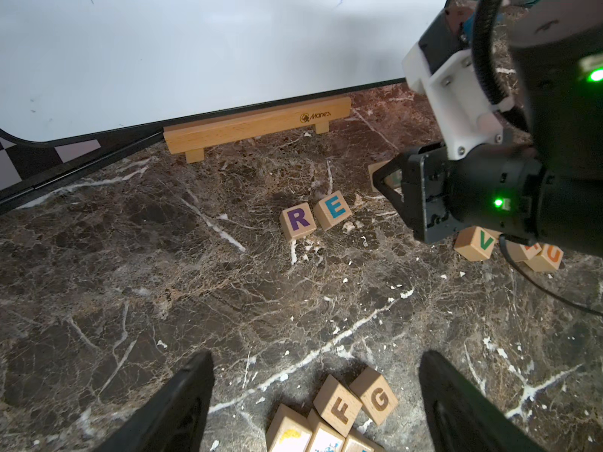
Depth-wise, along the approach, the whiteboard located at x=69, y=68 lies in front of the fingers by 5.7 inches.
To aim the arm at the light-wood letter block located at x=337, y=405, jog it 0.9 inches right and 6.2 inches down.
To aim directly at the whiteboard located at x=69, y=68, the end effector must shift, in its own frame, up.
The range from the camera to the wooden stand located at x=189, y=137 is 9.0 inches.
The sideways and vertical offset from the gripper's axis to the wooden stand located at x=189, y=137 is 4.4 inches left and 1.8 inches up.
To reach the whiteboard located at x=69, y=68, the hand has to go left.
